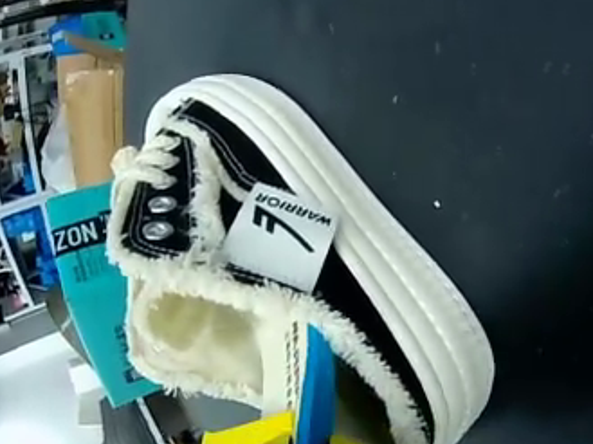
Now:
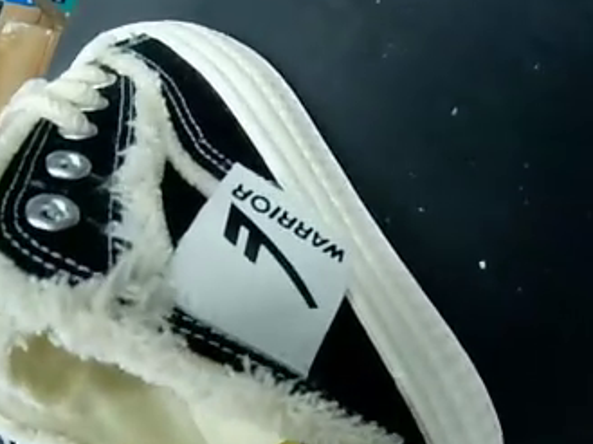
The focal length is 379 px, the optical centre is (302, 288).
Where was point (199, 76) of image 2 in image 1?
[234, 126]
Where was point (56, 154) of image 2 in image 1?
[154, 200]
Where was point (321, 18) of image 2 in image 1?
[301, 47]
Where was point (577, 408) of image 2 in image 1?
[531, 301]
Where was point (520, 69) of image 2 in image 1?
[428, 50]
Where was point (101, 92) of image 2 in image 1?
[173, 153]
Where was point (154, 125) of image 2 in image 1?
[210, 168]
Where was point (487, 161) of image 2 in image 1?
[423, 128]
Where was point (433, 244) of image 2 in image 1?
[406, 195]
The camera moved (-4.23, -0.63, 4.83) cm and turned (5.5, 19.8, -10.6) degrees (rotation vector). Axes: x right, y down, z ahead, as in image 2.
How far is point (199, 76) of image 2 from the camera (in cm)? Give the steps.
Same point in image 1: (234, 126)
Lens distortion: too large to triangulate
Depth: about 10.6 cm
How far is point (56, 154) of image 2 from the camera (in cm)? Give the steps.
Same point in image 1: (154, 200)
Lens distortion: too large to triangulate
Depth: about 7.1 cm
